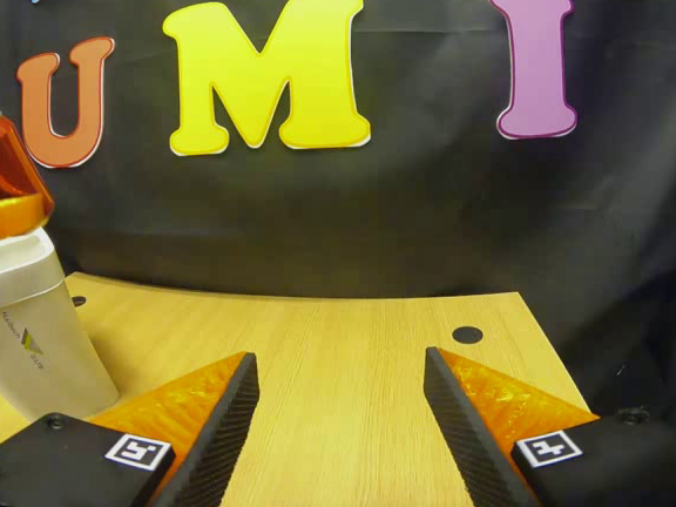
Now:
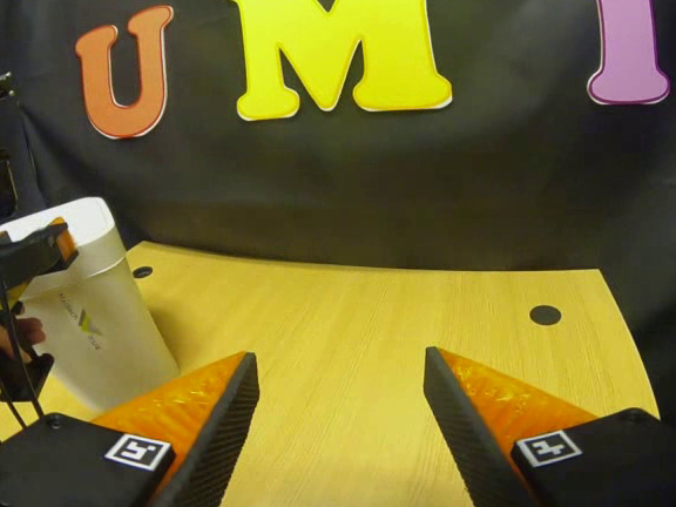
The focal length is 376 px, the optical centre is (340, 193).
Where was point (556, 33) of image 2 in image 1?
[470, 74]
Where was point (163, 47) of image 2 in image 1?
[103, 79]
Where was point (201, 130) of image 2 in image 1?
[134, 163]
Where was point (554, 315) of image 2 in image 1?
[476, 334]
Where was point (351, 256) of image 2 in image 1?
[277, 286]
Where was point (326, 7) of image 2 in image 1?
[258, 48]
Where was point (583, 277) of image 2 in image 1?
[503, 299]
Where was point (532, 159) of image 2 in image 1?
[446, 190]
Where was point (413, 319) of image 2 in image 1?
[341, 344]
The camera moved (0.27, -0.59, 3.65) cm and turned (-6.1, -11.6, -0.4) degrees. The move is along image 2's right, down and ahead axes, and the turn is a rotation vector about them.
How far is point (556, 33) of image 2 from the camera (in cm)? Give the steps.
In image 1: (470, 74)
Lens distortion: too large to triangulate
Depth ≈ 42.0 cm
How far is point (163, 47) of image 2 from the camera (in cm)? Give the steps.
In image 1: (103, 79)
Lens distortion: too large to triangulate
Depth ≈ 60.8 cm
